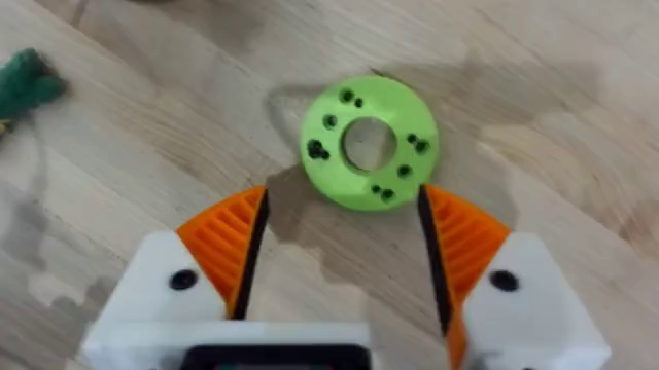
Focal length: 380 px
<question>Under 60 centimetres from the camera, pixel (57, 161)? (Y/N)</question>
<answer>Y</answer>
<question>closest to cam between pixel (568, 265) and pixel (41, 258)?</question>
<answer>pixel (568, 265)</answer>
<question>How much is the distance from pixel (576, 143) to pixel (160, 130)?</question>
<answer>About 29.0 centimetres.</answer>
